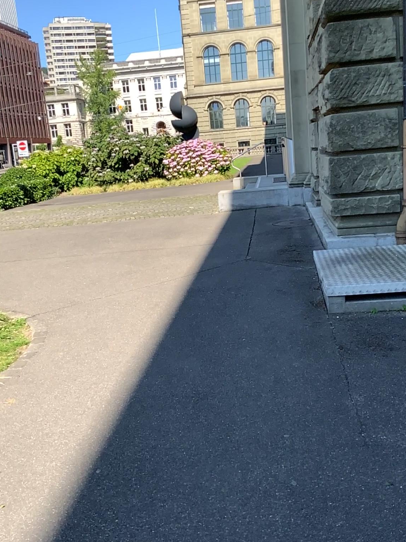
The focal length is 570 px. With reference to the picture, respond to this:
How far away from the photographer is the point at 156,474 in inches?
106

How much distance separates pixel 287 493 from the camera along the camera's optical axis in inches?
96.9

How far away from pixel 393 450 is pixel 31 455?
1815 mm

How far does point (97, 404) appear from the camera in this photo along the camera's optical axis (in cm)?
346

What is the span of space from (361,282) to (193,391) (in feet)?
6.70

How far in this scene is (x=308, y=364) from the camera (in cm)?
372

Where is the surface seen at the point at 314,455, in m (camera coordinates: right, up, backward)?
(0.53, -0.87, -2.71)

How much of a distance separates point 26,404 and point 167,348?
1.11 m

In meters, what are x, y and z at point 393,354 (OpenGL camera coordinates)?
(1.26, -0.55, -3.74)

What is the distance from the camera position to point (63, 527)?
7.90 feet

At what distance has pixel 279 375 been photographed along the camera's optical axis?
11.9 ft

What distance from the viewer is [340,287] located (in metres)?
4.77

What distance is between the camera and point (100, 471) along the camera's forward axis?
109 inches

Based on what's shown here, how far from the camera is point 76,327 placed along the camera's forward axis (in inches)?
194

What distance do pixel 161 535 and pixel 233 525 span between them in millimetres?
289

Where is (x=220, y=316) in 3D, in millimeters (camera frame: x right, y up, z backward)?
(150, -387, -4819)
